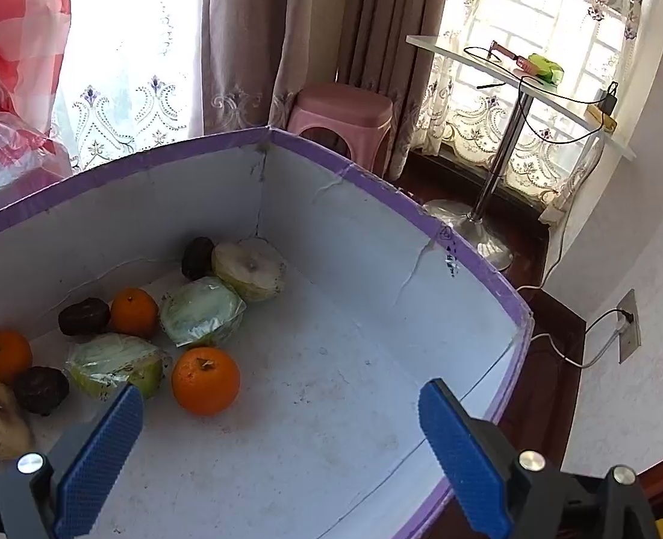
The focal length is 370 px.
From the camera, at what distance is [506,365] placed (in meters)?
0.178

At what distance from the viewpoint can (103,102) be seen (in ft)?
2.796

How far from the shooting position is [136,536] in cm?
15.3

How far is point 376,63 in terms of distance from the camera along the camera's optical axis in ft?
4.151

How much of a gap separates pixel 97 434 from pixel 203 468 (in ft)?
0.486

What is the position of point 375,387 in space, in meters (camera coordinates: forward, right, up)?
(0.265, 0.034, -0.086)

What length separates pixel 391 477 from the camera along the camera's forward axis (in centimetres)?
21.8

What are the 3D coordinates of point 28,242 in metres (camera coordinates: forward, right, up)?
(0.184, -0.198, 0.021)

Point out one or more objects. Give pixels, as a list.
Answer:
- glass side table [513, 70]

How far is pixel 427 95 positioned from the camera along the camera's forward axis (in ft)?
4.350

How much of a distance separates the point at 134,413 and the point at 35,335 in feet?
0.688

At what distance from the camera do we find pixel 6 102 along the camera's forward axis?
0.831ft

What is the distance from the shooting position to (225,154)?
0.269m

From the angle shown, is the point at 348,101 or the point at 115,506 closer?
the point at 115,506

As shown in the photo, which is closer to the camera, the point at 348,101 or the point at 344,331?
the point at 344,331

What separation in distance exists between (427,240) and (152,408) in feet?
0.702

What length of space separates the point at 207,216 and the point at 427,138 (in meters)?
1.483

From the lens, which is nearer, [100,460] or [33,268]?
[100,460]
